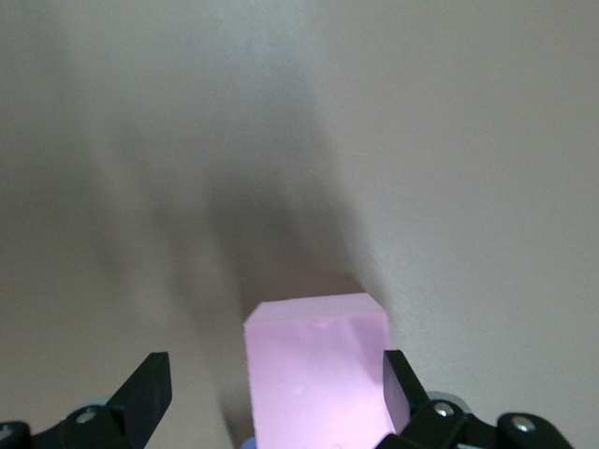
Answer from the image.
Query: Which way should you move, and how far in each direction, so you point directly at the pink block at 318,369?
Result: 1.8 cm right; 0.0 cm down
